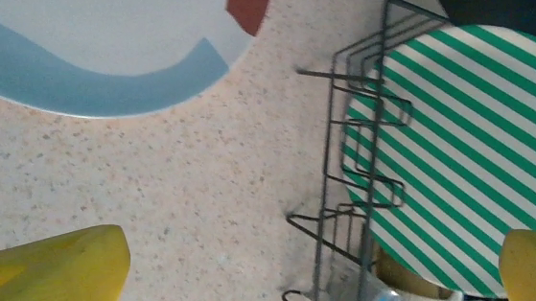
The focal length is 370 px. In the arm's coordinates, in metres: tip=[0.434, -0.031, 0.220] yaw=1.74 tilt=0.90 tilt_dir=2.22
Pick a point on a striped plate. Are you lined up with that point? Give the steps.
Striped plate: at (503, 149)
Where the gripper would land if lowered vertically: (68, 143)
Gap right in the image: about 0.295 m
Gap up in the image: about -0.026 m
Image right, in the arm's axes = (cos(yaw), sin(yaw)) = (cos(1.74), sin(1.74)) = (-0.168, 0.986)
Image up, in the arm's axes = (-sin(yaw), cos(yaw)) = (-0.986, -0.168)
Move = gap right * image right + gap up * image up = 0.295 * (-0.168, 0.986) + (-0.026) * (-0.986, -0.168) = (-0.024, 0.295) m
New position = tip + move = (0.434, -0.031) + (-0.024, 0.295) = (0.410, 0.264) m
Distance to move = sqrt((-0.024)^2 + 0.295^2) = 0.296 m
Lined up (within 0.02 m)? 0.296 >= 0.02, so no
